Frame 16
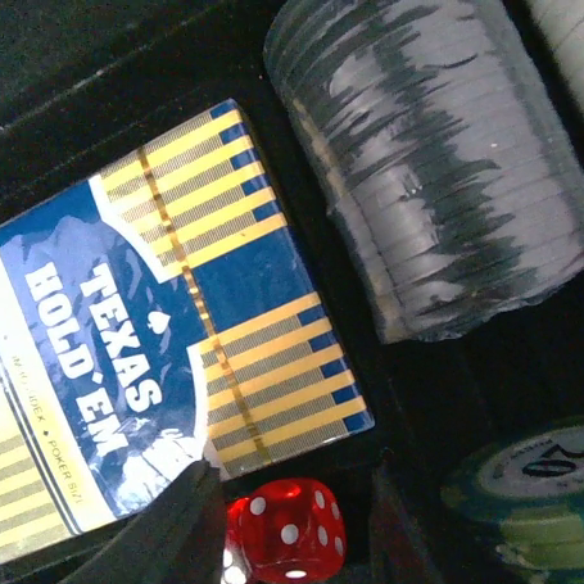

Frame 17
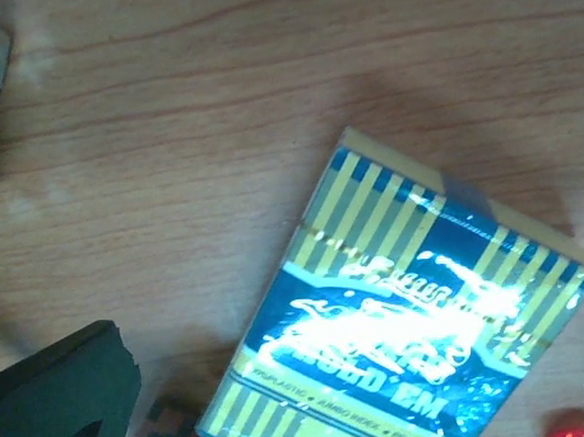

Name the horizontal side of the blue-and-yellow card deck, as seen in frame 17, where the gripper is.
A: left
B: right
A

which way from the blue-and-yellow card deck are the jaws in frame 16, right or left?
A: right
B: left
A

